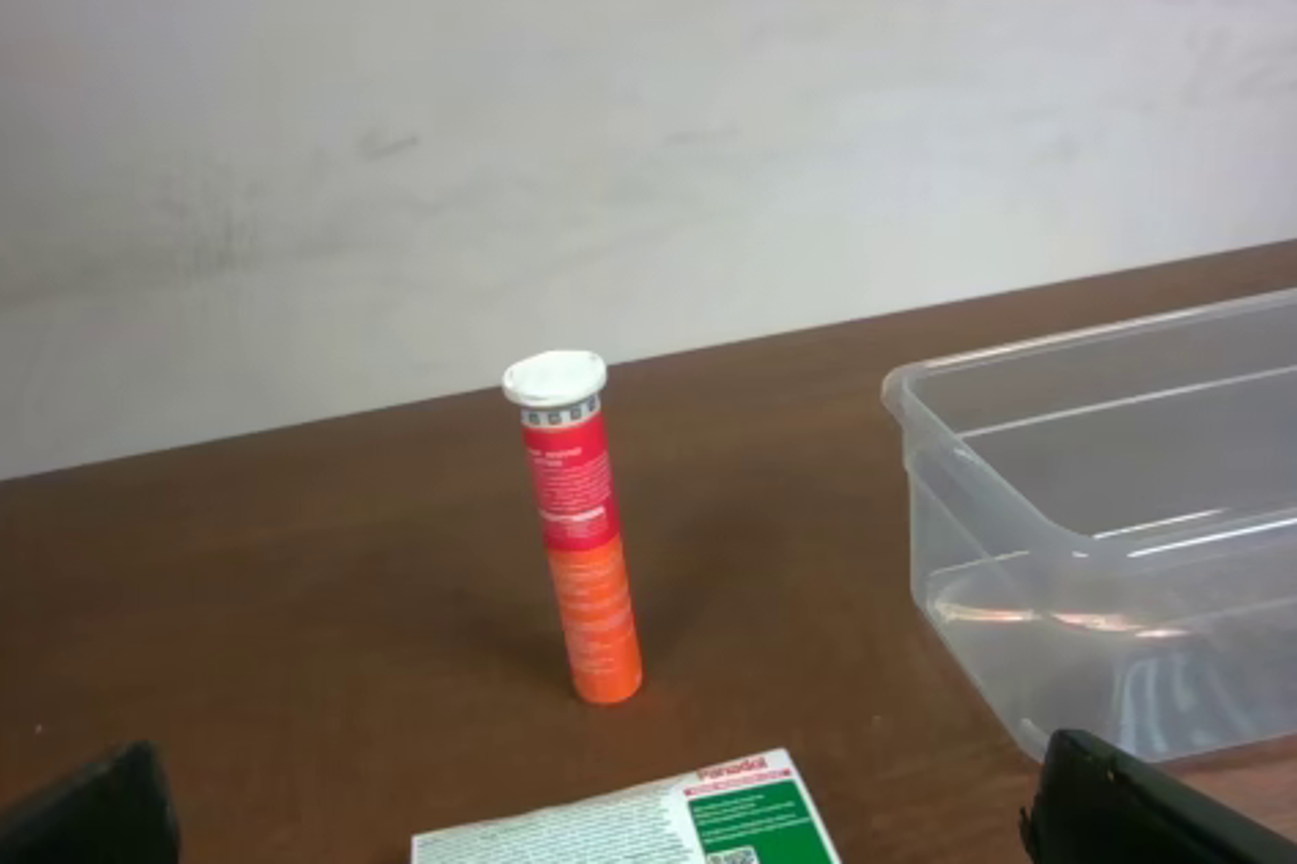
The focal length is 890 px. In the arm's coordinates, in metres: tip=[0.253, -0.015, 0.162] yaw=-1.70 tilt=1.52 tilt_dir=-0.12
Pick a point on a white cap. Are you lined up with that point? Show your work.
White cap: at (558, 379)
Going straight down, the gripper lands: below the picture
Error right in the picture ~ -0.022 m
Error up in the picture ~ 0.196 m
Picture right, in the arm's axes = (cos(yaw), sin(yaw)) = (cos(-1.70), sin(-1.70)) = (-0.129, -0.992)
Picture up, in the arm's axes = (-sin(yaw), cos(yaw)) = (0.992, -0.129)
Move = error right * picture right + error up * picture up = -0.022 * (-0.129, -0.992) + 0.196 * (0.992, -0.129) = (0.197, -0.003) m
Goal = tip + move = (0.253, -0.015) + (0.197, -0.003) = (0.450, -0.018) m
Distance to move = sqrt(0.197**2 + (-0.003)**2) = 0.197 m
Lined up (within 0.02 m)? 0.197 >= 0.02, so no
